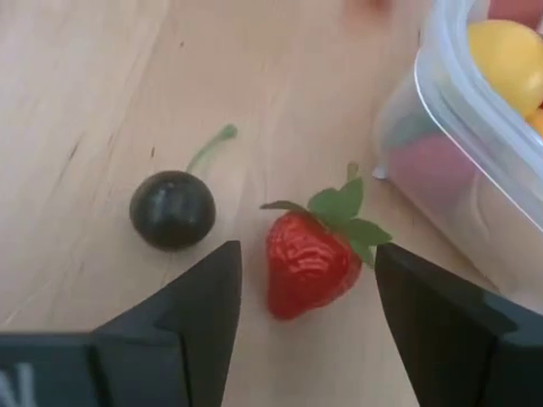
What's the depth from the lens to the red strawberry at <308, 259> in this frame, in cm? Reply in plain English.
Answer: From where the picture was taken, the red strawberry at <308, 259> is about 11.1 cm away.
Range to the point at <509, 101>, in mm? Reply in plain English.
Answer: Looking through the camera, the point at <509, 101> is about 136 mm away.
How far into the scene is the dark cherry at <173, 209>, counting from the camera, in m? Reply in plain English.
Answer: In camera coordinates, the dark cherry at <173, 209> has a depth of 0.104 m.
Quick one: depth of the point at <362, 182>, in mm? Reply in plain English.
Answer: In camera coordinates, the point at <362, 182> has a depth of 147 mm.
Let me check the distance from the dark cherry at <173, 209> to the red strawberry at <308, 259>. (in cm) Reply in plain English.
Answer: The real-world distance between the dark cherry at <173, 209> and the red strawberry at <308, 259> is approximately 4.2 cm.
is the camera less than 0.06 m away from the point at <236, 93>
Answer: no
